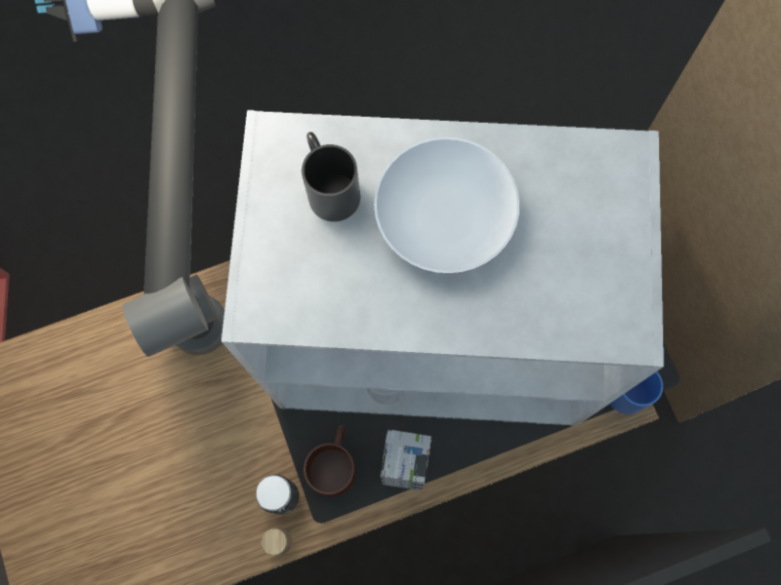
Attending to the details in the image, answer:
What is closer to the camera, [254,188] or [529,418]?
[254,188]

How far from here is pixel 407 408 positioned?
1.604m

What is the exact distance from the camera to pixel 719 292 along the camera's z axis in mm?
1853

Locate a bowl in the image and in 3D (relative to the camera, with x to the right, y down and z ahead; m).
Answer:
(446,205), at (0.070, -0.108, 1.127)

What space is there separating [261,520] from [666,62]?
1827 mm

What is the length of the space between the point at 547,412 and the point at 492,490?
77.8cm

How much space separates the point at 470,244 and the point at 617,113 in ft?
5.419

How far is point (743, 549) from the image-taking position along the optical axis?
134.1 centimetres

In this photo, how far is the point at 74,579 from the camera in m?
1.544

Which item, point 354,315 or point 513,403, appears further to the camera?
point 513,403

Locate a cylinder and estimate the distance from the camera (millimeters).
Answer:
(276, 541), 1473 millimeters

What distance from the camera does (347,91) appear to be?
8.625ft

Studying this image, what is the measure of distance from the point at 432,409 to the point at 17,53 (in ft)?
6.017

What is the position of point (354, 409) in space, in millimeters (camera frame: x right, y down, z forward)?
(-63, 208, 1605)

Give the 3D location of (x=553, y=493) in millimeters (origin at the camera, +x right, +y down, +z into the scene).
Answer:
(415, 514, 2316)

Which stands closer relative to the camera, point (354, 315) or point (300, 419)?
point (354, 315)

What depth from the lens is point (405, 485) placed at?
59.02 inches

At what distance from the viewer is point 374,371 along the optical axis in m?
1.349

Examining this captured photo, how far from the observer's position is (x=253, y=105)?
2.620 metres
